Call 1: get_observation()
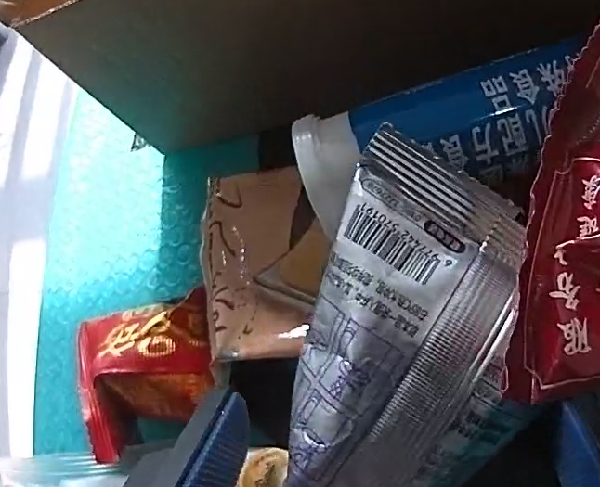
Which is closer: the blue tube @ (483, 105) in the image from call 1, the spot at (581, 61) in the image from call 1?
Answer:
The spot at (581, 61) in the image from call 1.
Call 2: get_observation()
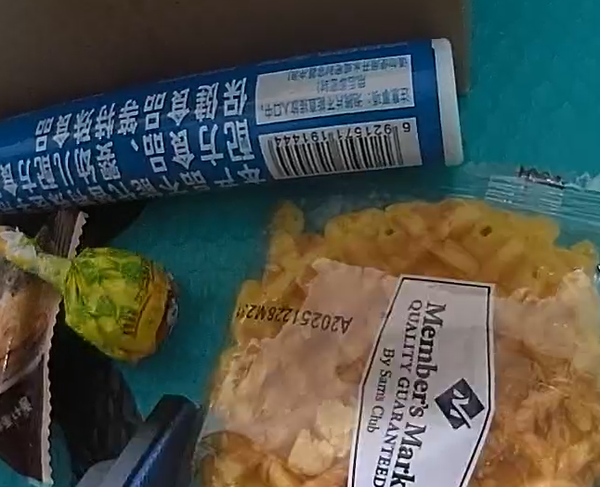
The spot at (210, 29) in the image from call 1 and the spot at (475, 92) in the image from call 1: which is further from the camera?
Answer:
The spot at (210, 29) in the image from call 1.
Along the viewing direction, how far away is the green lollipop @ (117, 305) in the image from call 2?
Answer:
About 0.129 m.
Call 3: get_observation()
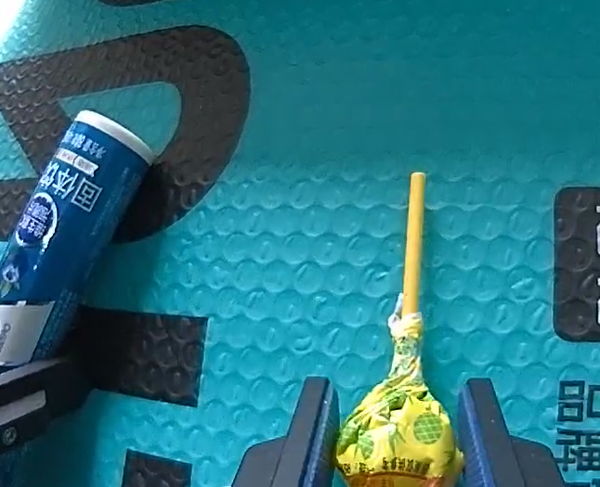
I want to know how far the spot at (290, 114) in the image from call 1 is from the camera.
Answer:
About 0.195 m.
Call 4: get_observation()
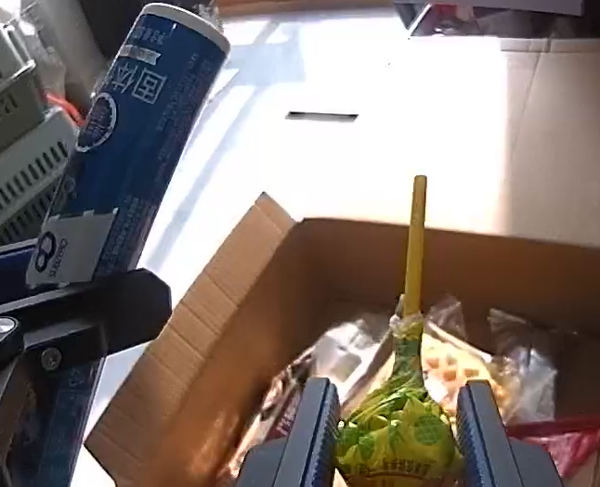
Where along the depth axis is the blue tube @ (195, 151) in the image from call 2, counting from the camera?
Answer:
About 0.135 m.
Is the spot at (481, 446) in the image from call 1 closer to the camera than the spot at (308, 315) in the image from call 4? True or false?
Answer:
True.
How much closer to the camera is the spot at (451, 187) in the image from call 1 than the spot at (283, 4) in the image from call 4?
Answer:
2.134 m.
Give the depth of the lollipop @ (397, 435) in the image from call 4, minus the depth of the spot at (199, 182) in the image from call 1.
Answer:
-0.110 m.
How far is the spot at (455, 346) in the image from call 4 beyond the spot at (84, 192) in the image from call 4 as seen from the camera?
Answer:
About 0.186 m.
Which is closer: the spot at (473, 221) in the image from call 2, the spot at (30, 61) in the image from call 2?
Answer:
The spot at (473, 221) in the image from call 2.
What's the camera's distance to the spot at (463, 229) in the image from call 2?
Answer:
About 0.109 m.
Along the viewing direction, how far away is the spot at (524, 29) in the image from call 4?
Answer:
About 0.592 m.
